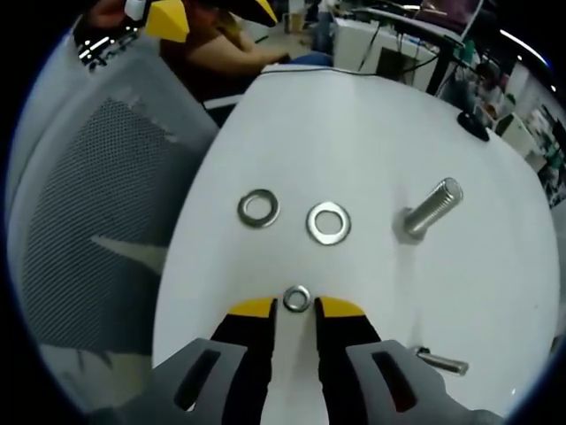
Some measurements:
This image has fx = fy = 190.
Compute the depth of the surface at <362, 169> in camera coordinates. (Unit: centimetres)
17.2 centimetres.

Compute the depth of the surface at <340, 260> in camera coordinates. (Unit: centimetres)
13.5 centimetres.

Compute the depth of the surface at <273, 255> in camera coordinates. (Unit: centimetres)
13.8 centimetres.

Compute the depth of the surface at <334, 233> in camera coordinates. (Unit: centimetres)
14.4 centimetres.

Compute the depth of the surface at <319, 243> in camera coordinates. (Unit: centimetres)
14.1 centimetres.

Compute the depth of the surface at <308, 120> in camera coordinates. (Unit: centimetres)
20.7 centimetres.

